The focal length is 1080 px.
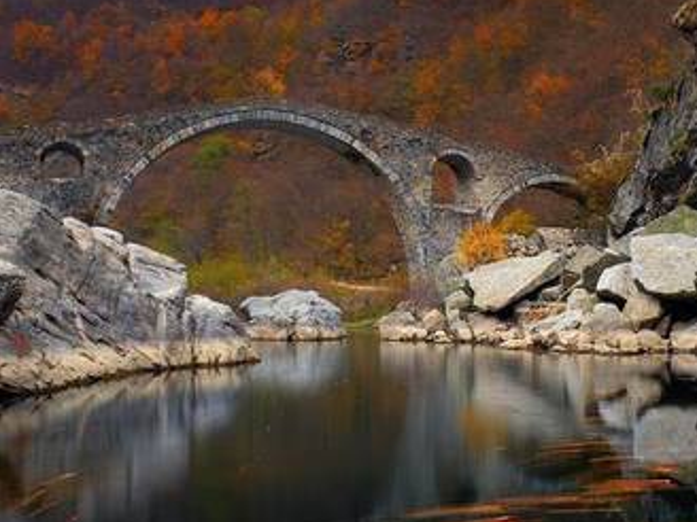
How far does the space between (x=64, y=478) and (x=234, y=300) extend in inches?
1381

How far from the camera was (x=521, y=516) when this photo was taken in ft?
21.9

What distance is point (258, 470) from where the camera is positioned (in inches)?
354

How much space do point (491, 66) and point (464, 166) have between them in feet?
63.9

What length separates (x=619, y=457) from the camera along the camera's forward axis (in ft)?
29.1

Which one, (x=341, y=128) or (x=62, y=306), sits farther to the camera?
(x=341, y=128)

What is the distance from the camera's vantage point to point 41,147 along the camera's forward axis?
1559 inches

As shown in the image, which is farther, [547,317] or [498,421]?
[547,317]

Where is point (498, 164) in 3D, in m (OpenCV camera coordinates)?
(6.47, -4.18, 46.25)

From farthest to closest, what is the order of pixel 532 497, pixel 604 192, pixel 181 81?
pixel 181 81
pixel 604 192
pixel 532 497

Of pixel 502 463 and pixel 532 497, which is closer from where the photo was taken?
pixel 532 497

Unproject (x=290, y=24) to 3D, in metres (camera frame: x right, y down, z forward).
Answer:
(-3.99, -16.42, 75.57)

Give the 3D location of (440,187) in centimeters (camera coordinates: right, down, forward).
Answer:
(499, -395, 5800)

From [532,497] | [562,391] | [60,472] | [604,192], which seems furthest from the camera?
[604,192]

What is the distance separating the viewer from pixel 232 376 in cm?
1893

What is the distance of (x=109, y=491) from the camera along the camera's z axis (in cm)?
814

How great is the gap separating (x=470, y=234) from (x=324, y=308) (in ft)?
30.4

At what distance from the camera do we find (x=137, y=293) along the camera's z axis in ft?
65.3

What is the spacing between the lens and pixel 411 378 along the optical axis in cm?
1801

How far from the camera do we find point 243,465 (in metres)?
9.25

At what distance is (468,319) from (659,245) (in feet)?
29.0

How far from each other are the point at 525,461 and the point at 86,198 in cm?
3392

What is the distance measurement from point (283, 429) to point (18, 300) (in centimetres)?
530
